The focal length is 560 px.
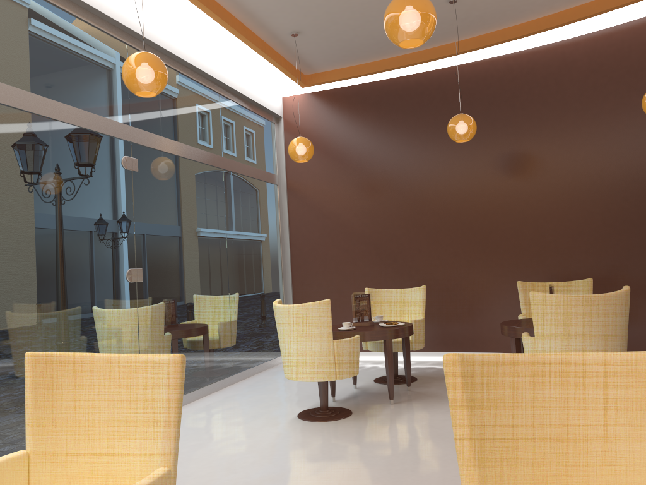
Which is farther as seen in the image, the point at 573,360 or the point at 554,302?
the point at 554,302

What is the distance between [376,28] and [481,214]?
2605mm

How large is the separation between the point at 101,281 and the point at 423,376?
3588 millimetres

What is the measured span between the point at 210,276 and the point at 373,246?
8.10ft

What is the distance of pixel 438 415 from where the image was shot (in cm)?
462

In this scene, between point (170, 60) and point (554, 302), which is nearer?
point (554, 302)

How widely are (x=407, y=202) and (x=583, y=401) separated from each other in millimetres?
6029

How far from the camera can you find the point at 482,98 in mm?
7101

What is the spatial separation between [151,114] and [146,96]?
1.59 meters

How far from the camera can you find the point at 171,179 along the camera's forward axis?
18.3ft

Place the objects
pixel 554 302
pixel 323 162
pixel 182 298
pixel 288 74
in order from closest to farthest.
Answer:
1. pixel 554 302
2. pixel 182 298
3. pixel 288 74
4. pixel 323 162

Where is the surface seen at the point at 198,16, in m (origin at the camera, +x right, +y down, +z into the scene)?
(-1.26, -2.28, 5.65)

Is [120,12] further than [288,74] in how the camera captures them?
No

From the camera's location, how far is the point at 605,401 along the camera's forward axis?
1.54m

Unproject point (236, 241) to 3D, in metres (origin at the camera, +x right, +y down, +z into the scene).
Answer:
(-1.04, -0.01, 6.77)

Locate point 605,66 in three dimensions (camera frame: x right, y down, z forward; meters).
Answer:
(3.20, -1.99, 6.35)

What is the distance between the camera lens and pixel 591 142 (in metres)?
6.43

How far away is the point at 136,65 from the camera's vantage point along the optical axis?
3.62m

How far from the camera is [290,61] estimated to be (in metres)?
7.34

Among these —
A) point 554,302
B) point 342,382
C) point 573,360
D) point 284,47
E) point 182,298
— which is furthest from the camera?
point 284,47

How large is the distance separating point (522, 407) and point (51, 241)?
3.64 meters

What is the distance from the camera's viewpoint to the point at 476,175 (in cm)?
712

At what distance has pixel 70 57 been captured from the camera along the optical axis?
441 centimetres
